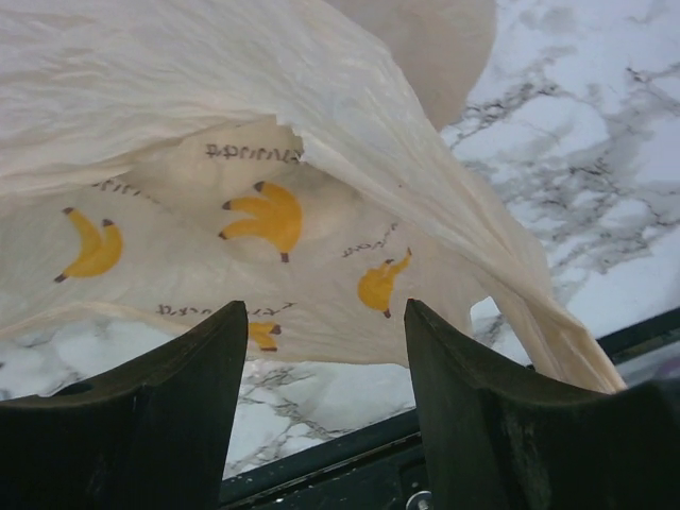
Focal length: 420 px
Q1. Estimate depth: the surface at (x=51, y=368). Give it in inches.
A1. roughly 11.9 inches

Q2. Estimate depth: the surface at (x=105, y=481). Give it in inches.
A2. roughly 2.5 inches

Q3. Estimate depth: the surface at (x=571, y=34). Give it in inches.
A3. roughly 12.7 inches

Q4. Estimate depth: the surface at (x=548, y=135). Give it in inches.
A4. roughly 12.9 inches

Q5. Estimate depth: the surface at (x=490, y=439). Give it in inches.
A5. roughly 2.5 inches

